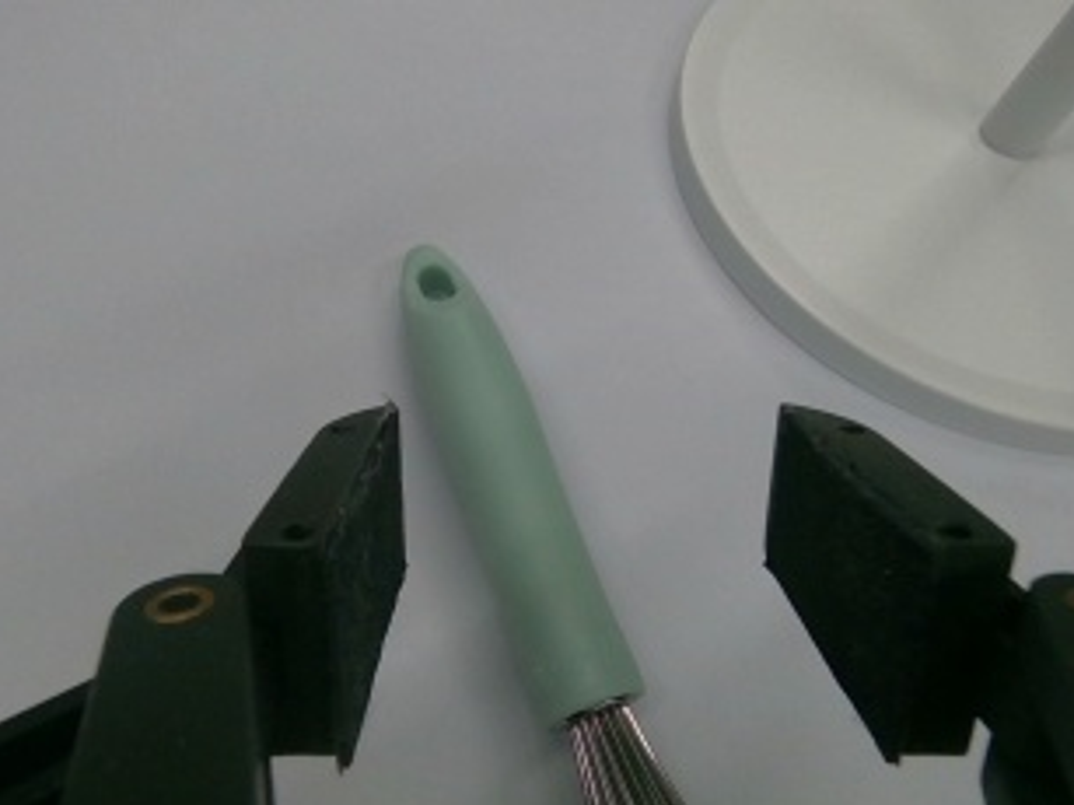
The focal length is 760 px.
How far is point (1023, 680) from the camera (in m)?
0.066
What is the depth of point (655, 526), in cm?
18.4
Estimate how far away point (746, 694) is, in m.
0.167
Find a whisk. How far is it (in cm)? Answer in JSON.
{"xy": [575, 663], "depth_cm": 14.3}
